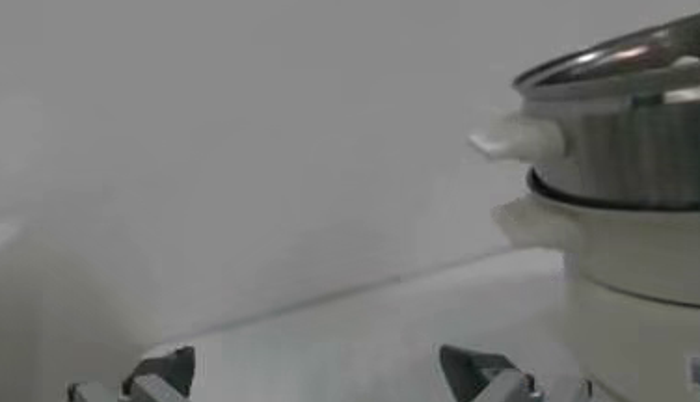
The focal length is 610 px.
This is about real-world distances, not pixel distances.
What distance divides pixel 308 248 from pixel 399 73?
229 mm

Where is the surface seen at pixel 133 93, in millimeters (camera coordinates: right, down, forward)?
(-253, -124, 692)

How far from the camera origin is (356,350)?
0.595 metres

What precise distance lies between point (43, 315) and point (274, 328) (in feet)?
0.986

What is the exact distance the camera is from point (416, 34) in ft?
2.288

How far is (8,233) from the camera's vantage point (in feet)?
2.049

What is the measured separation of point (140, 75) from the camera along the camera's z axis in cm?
68.8

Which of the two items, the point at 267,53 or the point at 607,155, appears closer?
the point at 607,155

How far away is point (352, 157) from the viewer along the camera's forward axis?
71.8cm

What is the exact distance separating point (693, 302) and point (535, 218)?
103 millimetres

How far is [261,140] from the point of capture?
2.326ft

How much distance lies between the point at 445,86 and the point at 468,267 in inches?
8.23

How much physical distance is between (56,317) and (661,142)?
2.262ft

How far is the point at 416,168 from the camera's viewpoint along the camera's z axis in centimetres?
72.5

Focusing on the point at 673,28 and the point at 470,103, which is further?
the point at 470,103

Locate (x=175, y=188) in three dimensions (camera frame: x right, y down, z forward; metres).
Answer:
(-0.209, -0.014, 0.714)

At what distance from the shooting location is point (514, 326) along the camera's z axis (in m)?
0.565

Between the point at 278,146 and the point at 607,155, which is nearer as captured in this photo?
the point at 607,155

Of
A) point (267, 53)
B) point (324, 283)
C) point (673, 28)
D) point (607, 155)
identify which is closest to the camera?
point (607, 155)

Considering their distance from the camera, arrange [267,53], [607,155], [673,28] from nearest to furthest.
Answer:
[607,155] < [673,28] < [267,53]

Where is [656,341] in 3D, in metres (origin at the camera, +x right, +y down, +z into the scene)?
(0.173, 0.080, 0.365)

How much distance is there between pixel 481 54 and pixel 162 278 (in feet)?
1.496

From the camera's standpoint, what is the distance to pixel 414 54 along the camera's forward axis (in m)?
0.701
